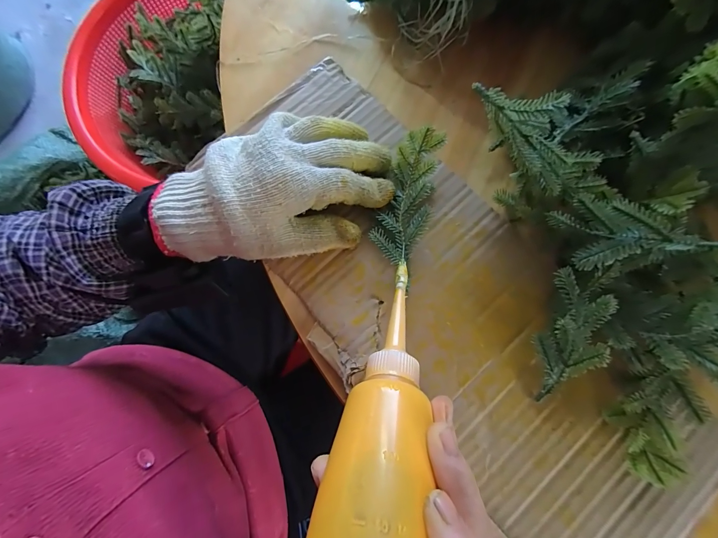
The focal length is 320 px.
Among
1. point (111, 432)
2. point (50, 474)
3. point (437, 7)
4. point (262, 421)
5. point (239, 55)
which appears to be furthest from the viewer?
point (262, 421)

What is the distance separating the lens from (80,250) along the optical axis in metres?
0.236

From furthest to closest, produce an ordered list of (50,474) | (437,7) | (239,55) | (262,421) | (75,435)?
(262,421)
(239,55)
(437,7)
(75,435)
(50,474)

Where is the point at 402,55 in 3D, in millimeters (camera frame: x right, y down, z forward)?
(42, -204, 304)

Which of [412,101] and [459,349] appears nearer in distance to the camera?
[459,349]

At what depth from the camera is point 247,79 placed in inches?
11.98

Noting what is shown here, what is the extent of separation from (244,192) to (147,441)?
0.667 feet

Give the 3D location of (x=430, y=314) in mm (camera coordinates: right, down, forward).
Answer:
(56, 36, 251)

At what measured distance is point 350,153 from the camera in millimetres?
243

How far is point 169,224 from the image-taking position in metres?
0.223

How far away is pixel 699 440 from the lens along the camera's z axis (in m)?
0.225

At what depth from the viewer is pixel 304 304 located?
0.854 feet

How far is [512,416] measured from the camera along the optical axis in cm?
23.6

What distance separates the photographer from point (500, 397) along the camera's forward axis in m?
0.238

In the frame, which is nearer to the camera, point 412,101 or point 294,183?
point 294,183

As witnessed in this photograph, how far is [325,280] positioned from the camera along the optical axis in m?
0.260

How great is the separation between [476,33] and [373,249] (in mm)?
232

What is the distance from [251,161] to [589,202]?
0.756 feet

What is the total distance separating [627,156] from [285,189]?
0.786ft

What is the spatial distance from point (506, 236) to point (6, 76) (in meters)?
1.546

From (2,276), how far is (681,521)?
1.712ft

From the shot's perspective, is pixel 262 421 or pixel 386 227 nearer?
pixel 386 227

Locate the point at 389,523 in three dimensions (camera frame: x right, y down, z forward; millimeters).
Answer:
(11, 93, 116)
